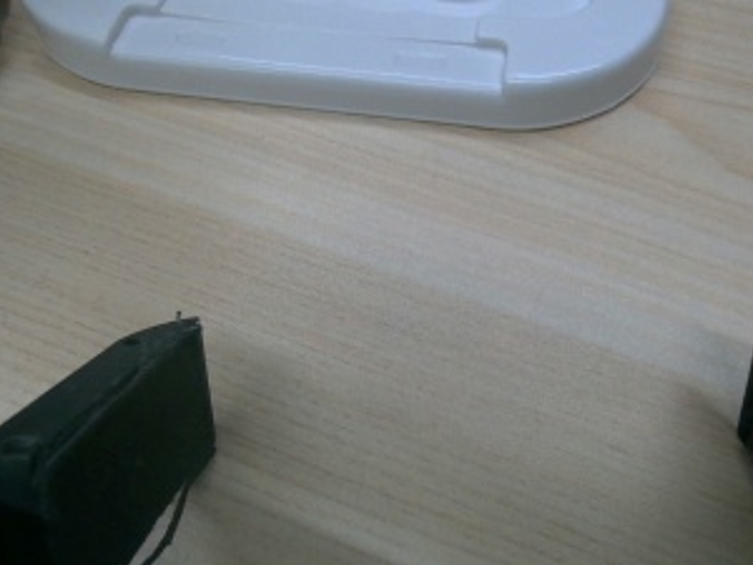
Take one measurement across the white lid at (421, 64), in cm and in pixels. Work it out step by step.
Actual size ≈ 14.6 cm
Edge pixels: (61, 64), (653, 64)
Apparent size = 653 − 61 = 592 px
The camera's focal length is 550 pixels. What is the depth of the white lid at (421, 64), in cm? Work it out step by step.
Distance from the camera = focal length × actual size / apparent size = 550 × 14.6 / 592 = 13.6 cm
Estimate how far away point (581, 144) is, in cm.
12.8
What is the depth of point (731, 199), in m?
0.121
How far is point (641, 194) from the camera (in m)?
0.121
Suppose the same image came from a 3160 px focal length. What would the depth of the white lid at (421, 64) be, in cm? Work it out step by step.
Distance from the camera = focal length × actual size / apparent size = 3160 × 14.6 / 592 = 77.9 cm
